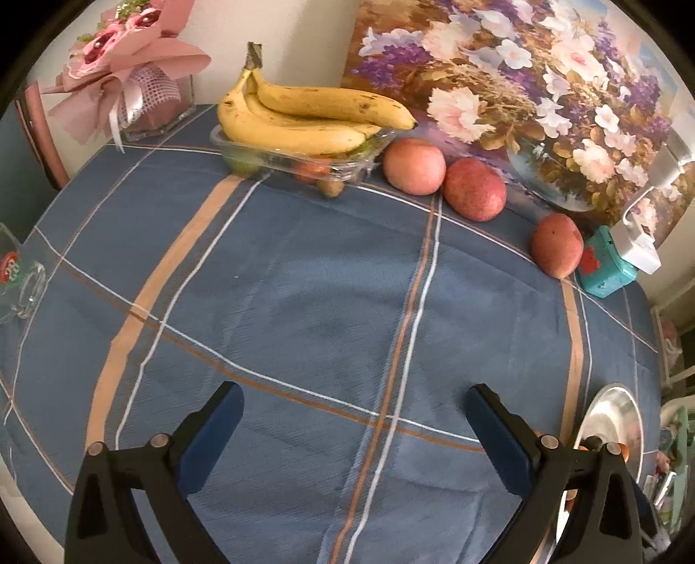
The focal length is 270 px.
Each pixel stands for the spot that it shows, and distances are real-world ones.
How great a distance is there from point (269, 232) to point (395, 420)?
198mm

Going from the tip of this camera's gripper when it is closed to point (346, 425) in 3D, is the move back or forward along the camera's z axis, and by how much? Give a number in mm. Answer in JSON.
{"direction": "forward", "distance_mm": 48}

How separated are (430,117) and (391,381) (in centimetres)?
30.9

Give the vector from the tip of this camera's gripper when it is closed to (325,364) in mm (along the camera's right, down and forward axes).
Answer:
(-19, 10, 66)

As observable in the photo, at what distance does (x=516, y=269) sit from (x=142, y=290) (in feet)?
1.296

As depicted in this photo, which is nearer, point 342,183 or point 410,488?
point 410,488

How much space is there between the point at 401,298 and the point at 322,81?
36.2cm

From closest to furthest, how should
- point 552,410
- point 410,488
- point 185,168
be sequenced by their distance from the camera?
point 410,488 < point 552,410 < point 185,168

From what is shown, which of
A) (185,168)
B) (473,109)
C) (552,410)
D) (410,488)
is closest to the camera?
(410,488)

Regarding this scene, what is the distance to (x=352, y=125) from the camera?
0.239 m

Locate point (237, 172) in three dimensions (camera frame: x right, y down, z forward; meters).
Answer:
(-0.133, -0.156, 0.265)

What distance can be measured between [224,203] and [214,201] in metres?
0.015

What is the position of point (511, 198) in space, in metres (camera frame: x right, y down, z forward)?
(0.228, -0.152, 0.309)

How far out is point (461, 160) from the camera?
0.855ft

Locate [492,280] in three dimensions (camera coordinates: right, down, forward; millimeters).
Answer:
(147, -25, 250)

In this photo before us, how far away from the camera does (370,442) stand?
17.6 cm

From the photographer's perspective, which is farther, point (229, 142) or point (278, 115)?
point (278, 115)

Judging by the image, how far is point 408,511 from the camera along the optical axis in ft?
0.504

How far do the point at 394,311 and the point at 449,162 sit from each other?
0.725 feet

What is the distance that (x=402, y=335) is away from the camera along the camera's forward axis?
0.215 metres

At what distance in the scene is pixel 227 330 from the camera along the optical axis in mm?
195

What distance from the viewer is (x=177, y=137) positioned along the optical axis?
30.3 cm

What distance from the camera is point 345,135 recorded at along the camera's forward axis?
0.739ft

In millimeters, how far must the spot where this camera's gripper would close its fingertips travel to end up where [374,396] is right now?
71

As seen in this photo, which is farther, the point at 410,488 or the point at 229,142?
the point at 229,142

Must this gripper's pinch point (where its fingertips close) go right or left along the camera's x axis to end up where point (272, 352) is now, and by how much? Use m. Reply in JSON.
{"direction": "left", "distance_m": 0.060}

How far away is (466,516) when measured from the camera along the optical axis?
15.3 cm
